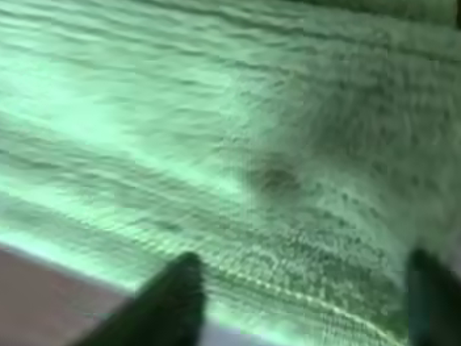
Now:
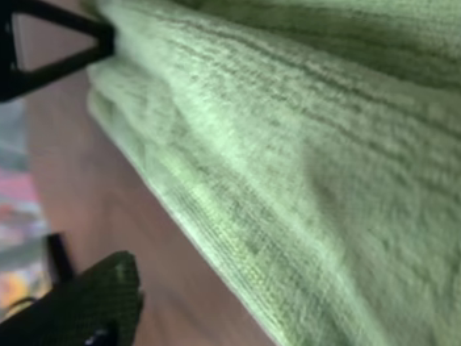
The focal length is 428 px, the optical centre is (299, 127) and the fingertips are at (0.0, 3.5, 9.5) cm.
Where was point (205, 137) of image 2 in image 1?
[35, 124]
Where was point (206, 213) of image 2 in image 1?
[68, 215]
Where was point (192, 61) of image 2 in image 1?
[4, 25]
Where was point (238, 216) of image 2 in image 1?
[132, 199]
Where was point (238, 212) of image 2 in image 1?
[130, 195]
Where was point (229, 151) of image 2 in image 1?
[102, 131]
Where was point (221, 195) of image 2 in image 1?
[95, 184]
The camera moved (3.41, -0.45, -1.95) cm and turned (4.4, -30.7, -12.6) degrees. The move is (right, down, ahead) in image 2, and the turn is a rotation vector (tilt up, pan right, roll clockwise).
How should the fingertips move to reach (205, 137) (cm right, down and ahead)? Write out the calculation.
Same point in image 1: (35, 124)
Lens distortion: small
Corrected for the turn = (35, 124) rotated by (-4.4, 30.7, 12.6) degrees = (293, 130)
Disparity in x = 293 - 205 = 88 px
Pixels from centre = 293 - 299 = -6 px
Depth = (focal length · move right - pixels from centre · move ahead) / disparity = (428 · 3.41 - (-6) · (-1.95)) / 88 = (1459.48 - 11.7) / 88 = 1447.78 / 88 = 16.5 cm
Right of the camera = (x - centre x) · depth / focal length = (205 - 299) · 16.5 / 428 = -3.6 cm
Down from the camera = (y - centre y) · depth / focal length = (137 - 127) · 16.5 / 428 = 0.4 cm
From the fingertips = (right, down, depth) - fingertips = (-3.6, 0.4, 16.5) - (0.0, 3.5, 9.5) = (-3.6, -3.1, 7.0) cm
Would the fingertips close on that exact spot? no
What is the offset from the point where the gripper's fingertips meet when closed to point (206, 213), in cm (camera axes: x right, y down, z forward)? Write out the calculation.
Same point in image 1: (68, 215)
Lens distortion: small
Corrected for the turn = (68, 215) rotated by (-4.4, 30.7, 12.6) degrees = (299, 213)
Disparity in x = 299 - 206 = 93 px
Pixels from centre = 299 - 299 = 0 px
Depth = (focal length · move right - pixels from centre · move ahead) / disparity = (428 · 3.41 - 0 · (-1.95)) / 93 = (1459.48 - 0) / 93 = 1459.48 / 93 = 15.7 cm
Right of the camera = (x - centre x) · depth / focal length = (206 - 299) · 15.7 / 428 = -3.4 cm
Down from the camera = (y - centre y) · depth / focal length = (213 - 127) · 15.7 / 428 = 3.2 cm
From the fingertips = (right, down, depth) - fingertips = (-3.4, 3.2, 15.7) - (0.0, 3.5, 9.5) = (-3.4, -0.3, 6.2) cm
Would the fingertips close on that exact spot? no
